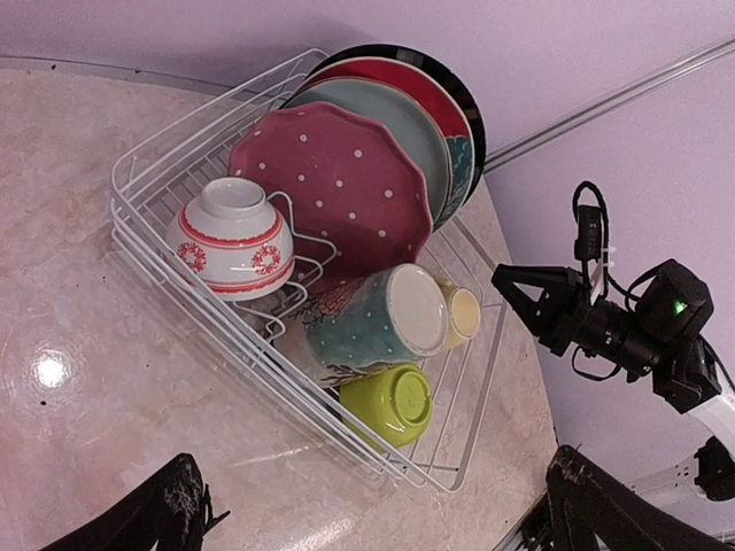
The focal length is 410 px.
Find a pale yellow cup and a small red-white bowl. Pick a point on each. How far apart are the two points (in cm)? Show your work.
Pale yellow cup: at (463, 307), depth ~ 42.3 cm
Small red-white bowl: at (231, 235), depth ~ 27.5 cm
Difference in the image plane ~ 20.7 cm
Depth difference = 42.3 - 27.5 = 14.8 cm
Distance = sqrt(difference in the image plane**2 + depth difference**2) = sqrt(20.7**2 + 14.8**2) = 25.4 cm
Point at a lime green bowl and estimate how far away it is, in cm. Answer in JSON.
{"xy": [392, 401], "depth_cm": 38.2}
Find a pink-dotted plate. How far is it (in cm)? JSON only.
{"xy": [350, 180], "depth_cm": 34.5}
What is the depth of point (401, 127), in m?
0.345
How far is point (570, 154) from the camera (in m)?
0.809
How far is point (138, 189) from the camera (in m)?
0.340
